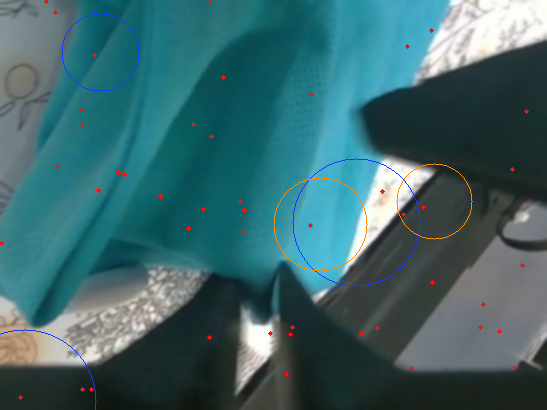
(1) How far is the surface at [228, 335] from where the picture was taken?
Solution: 3.8 inches
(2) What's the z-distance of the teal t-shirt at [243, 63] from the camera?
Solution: 5.3 inches
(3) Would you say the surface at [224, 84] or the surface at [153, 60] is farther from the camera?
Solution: the surface at [224, 84]
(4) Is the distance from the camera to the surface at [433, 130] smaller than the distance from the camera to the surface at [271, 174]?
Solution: yes
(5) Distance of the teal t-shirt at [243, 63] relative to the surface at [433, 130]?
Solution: 2.0 inches
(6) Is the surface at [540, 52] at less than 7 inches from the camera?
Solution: yes
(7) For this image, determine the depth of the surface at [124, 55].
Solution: 4.3 inches
